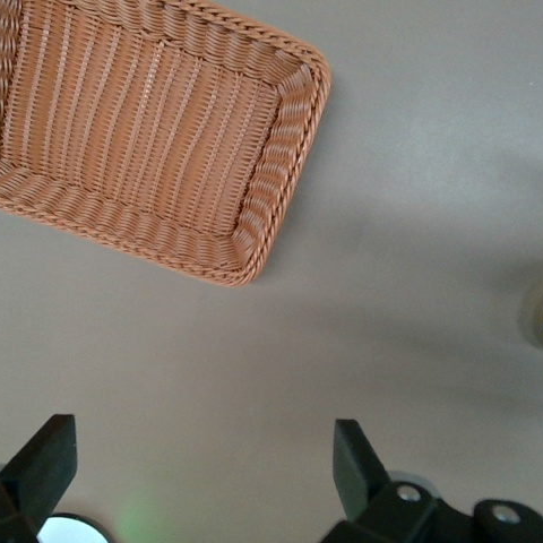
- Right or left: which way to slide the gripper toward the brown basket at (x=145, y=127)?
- left
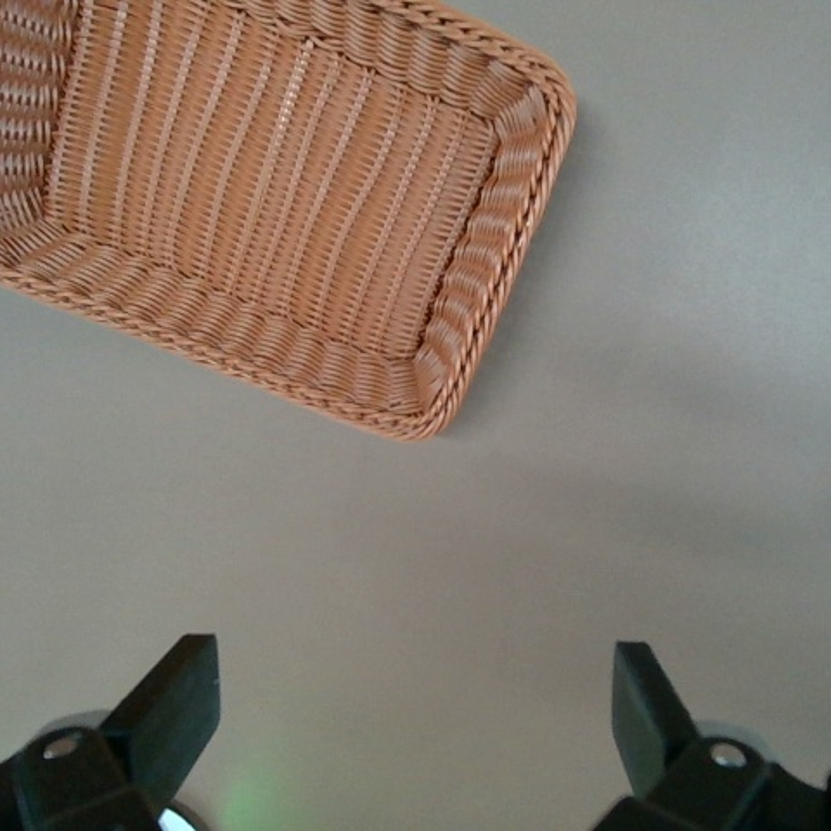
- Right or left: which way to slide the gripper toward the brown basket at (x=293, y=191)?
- left
